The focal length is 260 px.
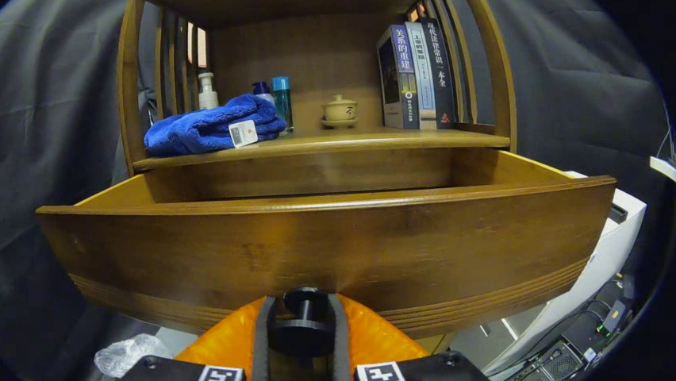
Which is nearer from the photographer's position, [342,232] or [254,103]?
[342,232]

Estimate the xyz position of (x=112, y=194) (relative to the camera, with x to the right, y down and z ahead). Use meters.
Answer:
(-0.293, 0.003, 0.246)

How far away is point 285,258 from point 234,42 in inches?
28.86

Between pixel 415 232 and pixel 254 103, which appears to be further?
pixel 254 103

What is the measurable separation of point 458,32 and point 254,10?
1.630ft

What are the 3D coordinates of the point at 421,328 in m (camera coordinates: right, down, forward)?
(0.069, 0.119, 0.166)

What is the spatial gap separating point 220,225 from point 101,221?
0.11 m

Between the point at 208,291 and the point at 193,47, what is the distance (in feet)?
2.11

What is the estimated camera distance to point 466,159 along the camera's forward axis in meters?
0.40

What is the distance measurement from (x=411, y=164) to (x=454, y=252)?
327mm

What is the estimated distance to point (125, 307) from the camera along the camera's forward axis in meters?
0.16

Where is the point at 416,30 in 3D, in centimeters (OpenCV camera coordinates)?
(17.6, -37.2, 41.7)

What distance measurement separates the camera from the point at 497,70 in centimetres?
29.5

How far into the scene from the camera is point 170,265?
144 mm

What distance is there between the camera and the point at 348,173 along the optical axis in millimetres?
455

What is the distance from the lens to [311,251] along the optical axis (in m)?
0.14

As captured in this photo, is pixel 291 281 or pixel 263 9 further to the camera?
pixel 263 9

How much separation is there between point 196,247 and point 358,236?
99mm

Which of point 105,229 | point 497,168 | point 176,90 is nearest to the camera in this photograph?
point 105,229

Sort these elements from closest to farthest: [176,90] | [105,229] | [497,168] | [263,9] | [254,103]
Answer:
[105,229] < [497,168] < [254,103] < [176,90] < [263,9]

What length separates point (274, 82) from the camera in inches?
21.17

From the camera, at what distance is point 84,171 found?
0.66 m

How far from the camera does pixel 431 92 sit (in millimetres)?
463
